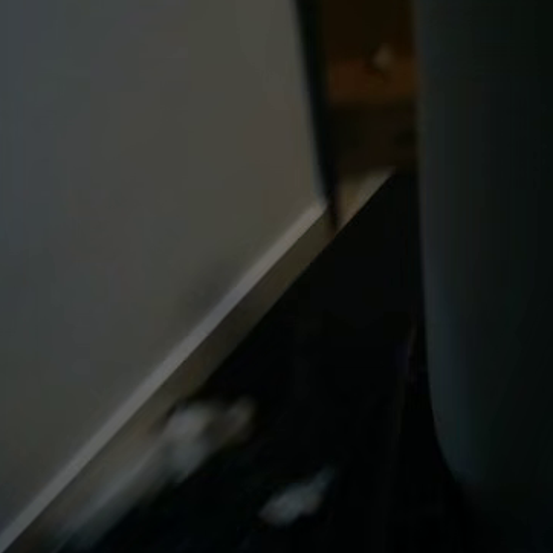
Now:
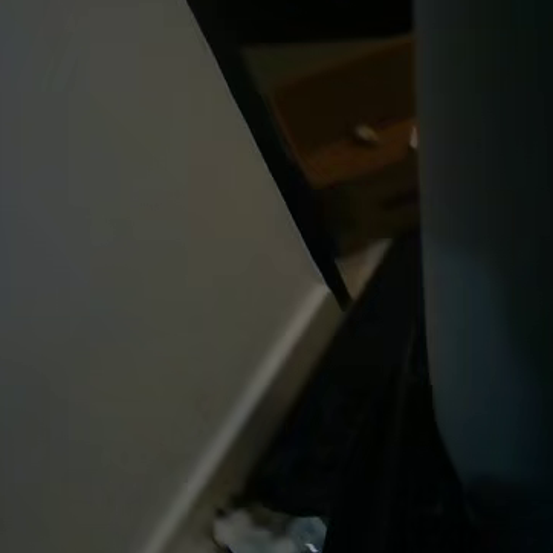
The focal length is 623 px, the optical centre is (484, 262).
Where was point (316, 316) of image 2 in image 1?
[308, 231]
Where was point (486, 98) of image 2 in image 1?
on the gripper
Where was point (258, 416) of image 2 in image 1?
[231, 320]
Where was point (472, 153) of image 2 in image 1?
on the gripper
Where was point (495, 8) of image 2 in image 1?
on the gripper
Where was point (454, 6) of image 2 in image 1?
on the gripper
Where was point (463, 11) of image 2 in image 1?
on the gripper
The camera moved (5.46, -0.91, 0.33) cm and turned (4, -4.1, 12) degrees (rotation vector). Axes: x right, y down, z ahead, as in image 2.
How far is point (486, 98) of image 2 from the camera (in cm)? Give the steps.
In image 1: it moves with the camera, so can't triangulate
Estimated depth ~ 4.7 cm
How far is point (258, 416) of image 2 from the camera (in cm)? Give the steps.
In image 1: (231, 320)
Lens distortion: small
Corrected for the turn = (231, 320) rotated by (-4, 4.1, -12) degrees = (300, 408)
Disparity in x = 300 - 258 = 42 px
Pixels from centre = 300 - 484 = -184 px
Depth = (focal length * move right - pixels from centre * move ahead) / disparity = (623 * 5.46 - (-184) * 0.33) / 42 = (3401.58 - (-60.72)) / 42 = 3462.3 / 42 = 82.4 cm
